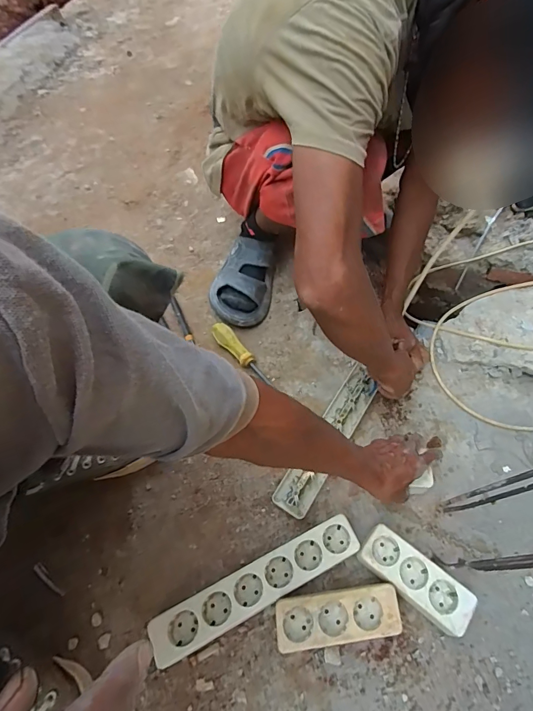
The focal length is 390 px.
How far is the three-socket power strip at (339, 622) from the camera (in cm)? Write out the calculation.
Opposite edges: (276, 627), (399, 608)
Actual span ≈ 16.1 cm
Span in the image = √((399 − 276)² + (627 − 608)²) = 124 px
Depth = focal length × actual span ÷ span in the image = 390 × 16.1 ÷ 124 = 50.6 cm
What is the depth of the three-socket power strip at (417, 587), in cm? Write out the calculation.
Opposite edges: (368, 536), (470, 622)
Actual span ≈ 18.1 cm
Span in the image = √((470 − 368)² + (622 − 536)²) = 133 px
Depth = focal length × actual span ÷ span in the image = 390 × 18.1 ÷ 133 = 53.1 cm
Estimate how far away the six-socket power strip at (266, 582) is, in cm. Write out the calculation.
Opposite edges: (153, 649), (353, 529)
Actual span ≈ 31.6 cm
Span in the image = √((353 − 153)² + (649 − 529)²) = 233 px
Depth = focal length × actual span ÷ span in the image = 390 × 31.6 ÷ 233 = 52.9 cm
